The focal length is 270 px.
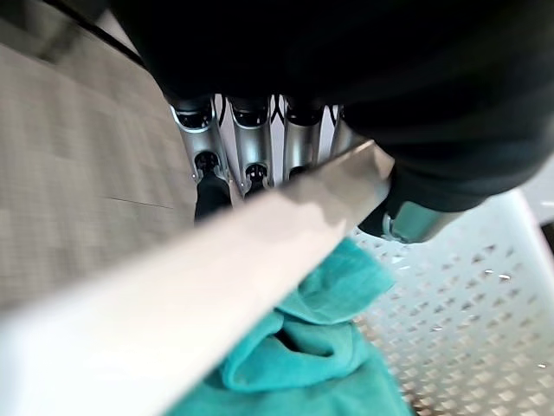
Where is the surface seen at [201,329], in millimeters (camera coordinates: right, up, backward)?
(-18, -23, -60)

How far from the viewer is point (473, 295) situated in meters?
0.191

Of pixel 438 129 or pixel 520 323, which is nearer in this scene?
pixel 438 129

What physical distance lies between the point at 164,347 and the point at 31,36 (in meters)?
1.198

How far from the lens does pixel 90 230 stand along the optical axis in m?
0.711

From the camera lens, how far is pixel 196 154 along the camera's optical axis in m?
0.111

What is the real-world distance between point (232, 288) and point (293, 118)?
7.9 centimetres

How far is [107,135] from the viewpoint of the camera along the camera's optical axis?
87.6 cm

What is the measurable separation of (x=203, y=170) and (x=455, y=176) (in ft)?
0.293

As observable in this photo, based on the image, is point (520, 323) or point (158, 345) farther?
point (520, 323)

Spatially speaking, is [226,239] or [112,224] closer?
[226,239]

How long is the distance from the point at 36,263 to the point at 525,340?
79.9cm

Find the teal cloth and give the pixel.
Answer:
(321, 347)

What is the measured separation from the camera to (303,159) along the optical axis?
12.5cm

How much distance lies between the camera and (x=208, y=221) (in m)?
0.072

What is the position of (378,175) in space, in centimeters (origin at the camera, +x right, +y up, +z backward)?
(3.3, 1.7, -9.2)

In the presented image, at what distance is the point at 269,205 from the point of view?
3.01 inches

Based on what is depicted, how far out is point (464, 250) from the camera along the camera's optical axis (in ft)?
0.606
